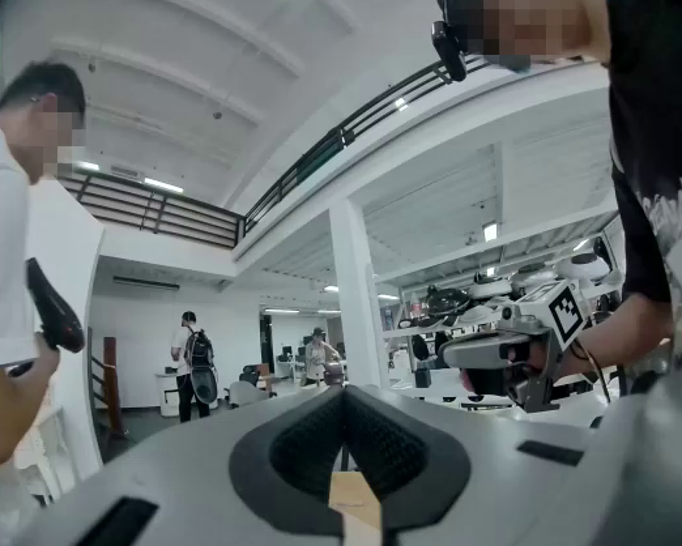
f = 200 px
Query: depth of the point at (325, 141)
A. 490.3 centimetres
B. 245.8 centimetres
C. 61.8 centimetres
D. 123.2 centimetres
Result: B. 245.8 centimetres
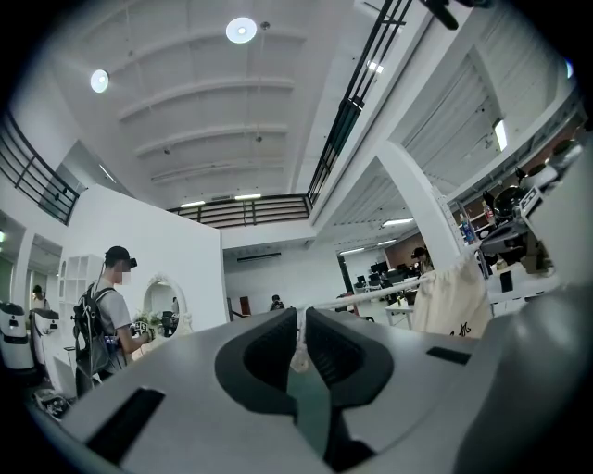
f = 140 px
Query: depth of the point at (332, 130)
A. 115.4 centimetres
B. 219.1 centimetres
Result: B. 219.1 centimetres
